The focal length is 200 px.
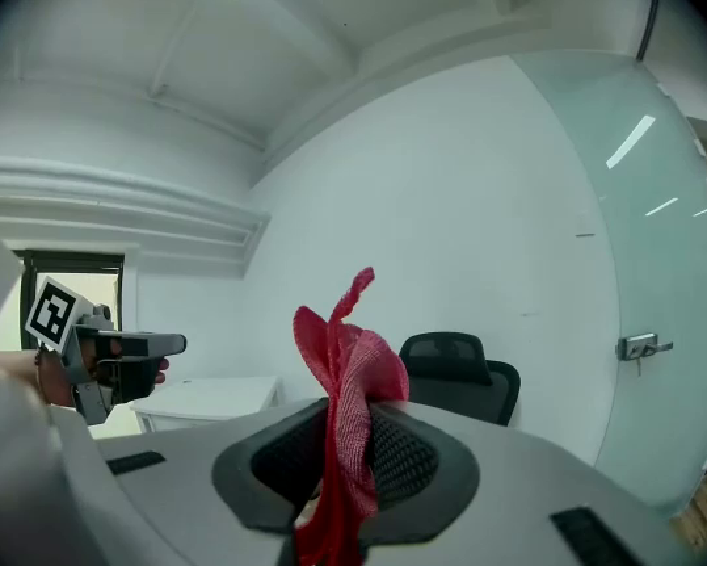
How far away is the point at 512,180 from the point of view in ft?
2.141

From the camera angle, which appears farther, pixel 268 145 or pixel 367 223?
pixel 268 145

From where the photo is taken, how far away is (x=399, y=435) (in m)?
0.066

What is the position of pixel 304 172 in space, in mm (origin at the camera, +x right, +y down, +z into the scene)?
(-360, -828, 1376)

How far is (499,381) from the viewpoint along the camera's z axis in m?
0.529

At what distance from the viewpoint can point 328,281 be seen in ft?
3.806

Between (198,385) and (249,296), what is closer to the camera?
(198,385)

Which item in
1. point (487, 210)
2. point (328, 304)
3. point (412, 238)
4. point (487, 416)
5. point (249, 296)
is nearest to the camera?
point (487, 416)

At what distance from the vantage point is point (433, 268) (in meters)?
0.828

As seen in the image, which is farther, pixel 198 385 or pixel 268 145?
pixel 268 145

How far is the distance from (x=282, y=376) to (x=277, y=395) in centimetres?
15.9

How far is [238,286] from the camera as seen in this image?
69.45 inches

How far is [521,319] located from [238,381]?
1663mm

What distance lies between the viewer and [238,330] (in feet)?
5.469

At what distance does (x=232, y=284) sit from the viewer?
1728 millimetres

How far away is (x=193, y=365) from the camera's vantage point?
126.9 centimetres

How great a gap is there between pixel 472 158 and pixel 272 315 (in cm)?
159.8

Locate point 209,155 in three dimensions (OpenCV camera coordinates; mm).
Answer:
(-1433, -1303, 1563)

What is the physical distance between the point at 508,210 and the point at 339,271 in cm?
86.9

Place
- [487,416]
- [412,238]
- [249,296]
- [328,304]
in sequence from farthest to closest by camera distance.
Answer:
[249,296] > [328,304] > [412,238] > [487,416]

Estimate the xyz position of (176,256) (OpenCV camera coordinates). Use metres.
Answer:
(-1.477, -0.246, 1.337)

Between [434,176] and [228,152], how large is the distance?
2.138 m

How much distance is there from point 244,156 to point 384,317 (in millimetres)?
2319
